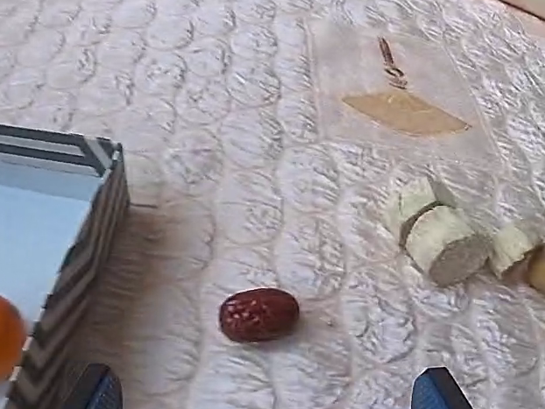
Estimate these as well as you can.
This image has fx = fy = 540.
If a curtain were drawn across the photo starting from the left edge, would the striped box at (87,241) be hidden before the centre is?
Yes.
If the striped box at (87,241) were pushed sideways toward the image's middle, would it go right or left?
Right.
